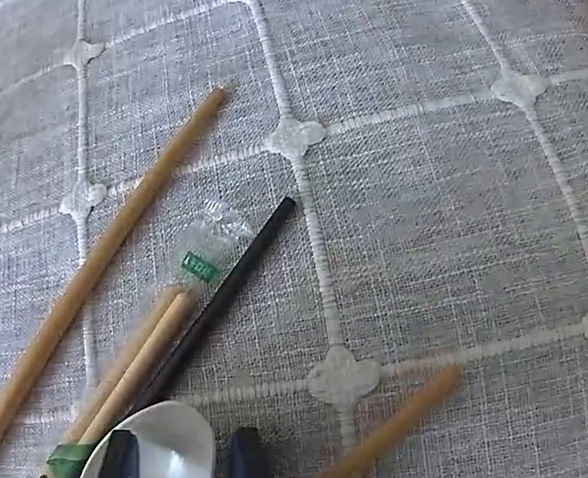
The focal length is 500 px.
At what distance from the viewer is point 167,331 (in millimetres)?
132

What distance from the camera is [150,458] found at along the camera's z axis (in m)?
0.116

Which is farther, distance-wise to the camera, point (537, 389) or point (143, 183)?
point (143, 183)

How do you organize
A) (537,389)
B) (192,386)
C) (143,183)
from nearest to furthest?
(537,389) → (192,386) → (143,183)

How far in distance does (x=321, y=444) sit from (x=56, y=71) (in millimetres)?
173

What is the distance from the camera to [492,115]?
13.7 centimetres

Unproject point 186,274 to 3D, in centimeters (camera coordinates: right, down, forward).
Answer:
(-3.1, 1.0, 14.1)

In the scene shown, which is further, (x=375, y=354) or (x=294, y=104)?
(x=294, y=104)

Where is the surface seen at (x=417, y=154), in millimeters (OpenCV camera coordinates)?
(35, -24, 138)

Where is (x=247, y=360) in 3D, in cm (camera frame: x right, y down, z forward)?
(-1.2, 3.2, 12.8)

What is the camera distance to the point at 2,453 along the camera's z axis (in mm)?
132

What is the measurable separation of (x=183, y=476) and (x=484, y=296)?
0.089 metres

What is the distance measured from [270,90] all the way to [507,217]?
0.265 ft

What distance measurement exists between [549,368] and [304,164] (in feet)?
0.282

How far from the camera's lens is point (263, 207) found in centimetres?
14.3

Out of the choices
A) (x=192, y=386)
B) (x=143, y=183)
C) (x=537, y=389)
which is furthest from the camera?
(x=143, y=183)

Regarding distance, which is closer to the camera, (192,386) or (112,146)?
(192,386)

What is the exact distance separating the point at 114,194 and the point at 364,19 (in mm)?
102

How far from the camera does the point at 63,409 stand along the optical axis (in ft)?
0.438

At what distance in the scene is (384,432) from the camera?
114mm

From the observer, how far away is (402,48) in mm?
151

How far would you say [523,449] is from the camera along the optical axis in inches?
4.11

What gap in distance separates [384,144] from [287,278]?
48 mm
